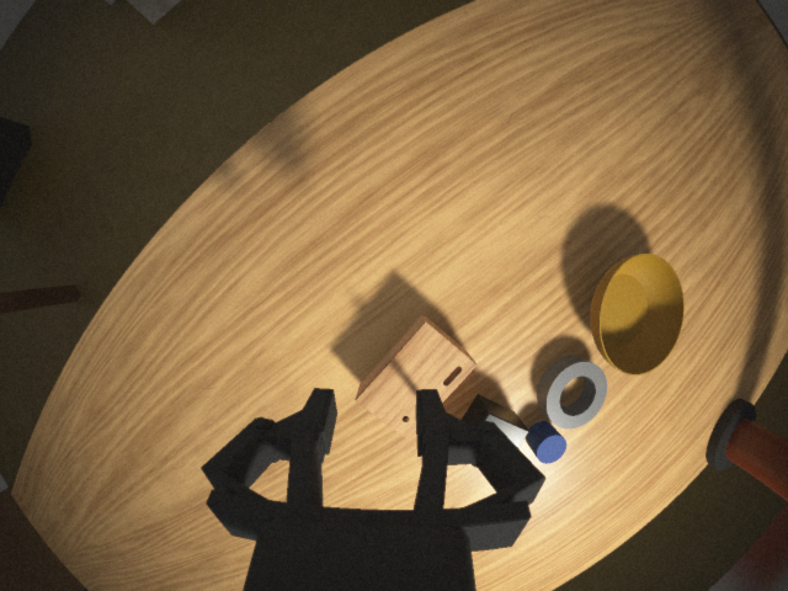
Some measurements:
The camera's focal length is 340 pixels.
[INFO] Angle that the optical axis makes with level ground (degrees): 85
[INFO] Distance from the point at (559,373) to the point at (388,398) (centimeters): 12.2
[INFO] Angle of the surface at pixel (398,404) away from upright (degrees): 90
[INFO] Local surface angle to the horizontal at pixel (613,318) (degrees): 0
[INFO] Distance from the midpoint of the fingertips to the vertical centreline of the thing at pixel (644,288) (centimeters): 18.7
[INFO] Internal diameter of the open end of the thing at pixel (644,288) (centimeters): 8.6
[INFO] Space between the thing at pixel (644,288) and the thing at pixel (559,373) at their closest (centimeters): 0.7
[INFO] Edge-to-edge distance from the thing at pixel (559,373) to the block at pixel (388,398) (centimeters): 6.4
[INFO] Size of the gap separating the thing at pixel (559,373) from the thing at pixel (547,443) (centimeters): 0.4
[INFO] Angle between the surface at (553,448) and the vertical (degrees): 90
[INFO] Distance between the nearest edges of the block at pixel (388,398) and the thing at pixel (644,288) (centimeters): 8.7
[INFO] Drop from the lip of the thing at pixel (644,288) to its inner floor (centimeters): 3.1
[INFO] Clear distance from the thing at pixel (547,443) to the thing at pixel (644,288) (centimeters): 6.3
